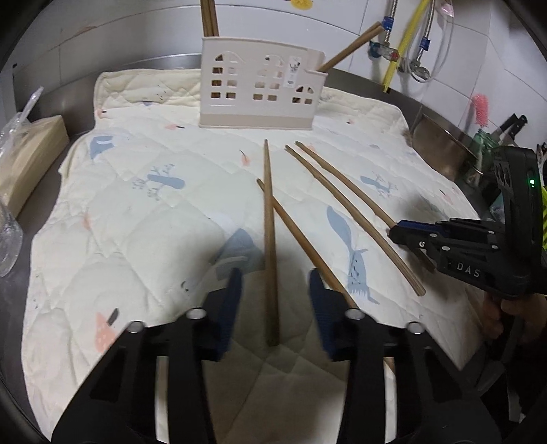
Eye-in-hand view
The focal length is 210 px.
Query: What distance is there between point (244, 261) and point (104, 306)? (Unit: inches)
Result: ~4 in
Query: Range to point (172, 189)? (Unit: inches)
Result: ~7 in
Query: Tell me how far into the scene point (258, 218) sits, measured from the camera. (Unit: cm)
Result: ~18 cm
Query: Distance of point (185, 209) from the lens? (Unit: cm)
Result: ~17 cm
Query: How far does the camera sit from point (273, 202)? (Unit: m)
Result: ~0.20 m
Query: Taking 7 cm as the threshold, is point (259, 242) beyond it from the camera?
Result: yes
